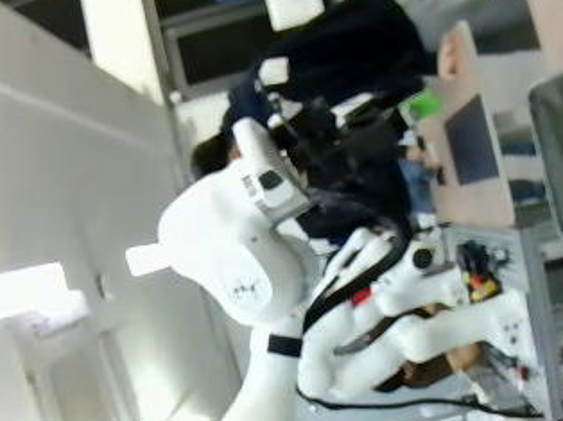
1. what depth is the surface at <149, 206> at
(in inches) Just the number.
184.1
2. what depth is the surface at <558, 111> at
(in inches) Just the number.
33.3
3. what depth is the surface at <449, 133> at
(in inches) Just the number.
88.6
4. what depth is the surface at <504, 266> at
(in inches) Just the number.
79.5
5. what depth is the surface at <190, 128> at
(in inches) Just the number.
227.5
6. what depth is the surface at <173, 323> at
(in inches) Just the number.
174.5
